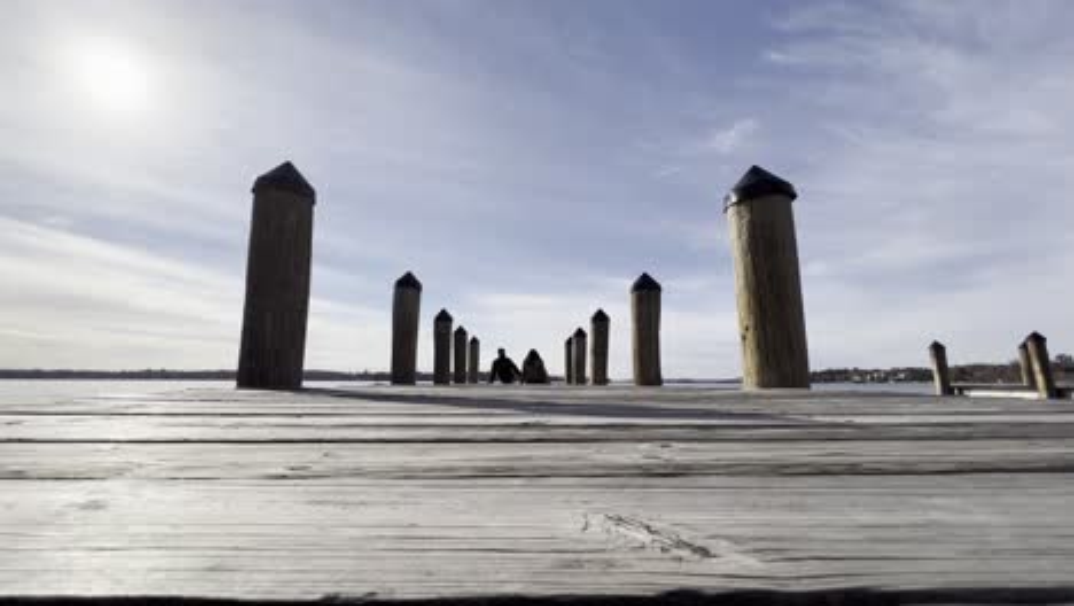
The z-distance from the camera to the surface at <292, 214> is three hundred two centimetres.
From where the picture was taken, the piling top cap seen at <758, 187> is about two hundred ninety-two centimetres away.
The estimated depth of the surface at <781, 260> from the camera is two hundred eighty-six centimetres.
The depth of the dark wooden post seen at <276, 281> is two hundred ninety-five centimetres.
The distance between the lens and the surface at <290, 331> is two hundred ninety-nine centimetres.
The depth at the surface at <285, 253> is two hundred ninety-eight centimetres.
